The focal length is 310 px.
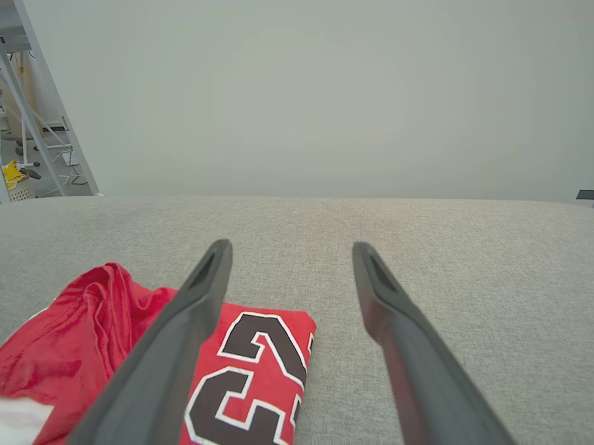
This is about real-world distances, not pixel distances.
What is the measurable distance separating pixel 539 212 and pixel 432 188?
0.815ft

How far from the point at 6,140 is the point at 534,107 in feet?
10.866

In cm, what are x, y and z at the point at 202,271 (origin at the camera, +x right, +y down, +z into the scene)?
(-2.8, 1.4, 8.7)

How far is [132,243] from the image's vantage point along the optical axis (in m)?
0.358

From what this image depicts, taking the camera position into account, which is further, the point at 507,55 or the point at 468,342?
the point at 507,55

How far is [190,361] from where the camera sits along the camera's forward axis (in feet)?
0.228

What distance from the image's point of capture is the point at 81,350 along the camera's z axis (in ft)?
0.643

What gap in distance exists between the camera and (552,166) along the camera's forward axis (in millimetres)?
580

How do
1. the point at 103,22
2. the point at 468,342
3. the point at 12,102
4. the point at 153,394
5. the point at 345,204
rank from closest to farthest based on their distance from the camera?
the point at 153,394, the point at 468,342, the point at 345,204, the point at 103,22, the point at 12,102

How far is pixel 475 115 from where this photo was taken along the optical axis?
55.9 centimetres

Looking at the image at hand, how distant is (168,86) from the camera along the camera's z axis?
0.630m

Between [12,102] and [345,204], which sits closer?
[345,204]

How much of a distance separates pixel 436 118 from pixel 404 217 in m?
0.283

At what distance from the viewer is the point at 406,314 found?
7.8 centimetres

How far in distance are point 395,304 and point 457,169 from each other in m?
0.620

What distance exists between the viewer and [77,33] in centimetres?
60.4

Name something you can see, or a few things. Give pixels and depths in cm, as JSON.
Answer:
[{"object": "garment", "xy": [70, 346], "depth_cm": 20.2}]

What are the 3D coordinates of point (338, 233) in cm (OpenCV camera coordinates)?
(4.8, 1.3, 36.0)
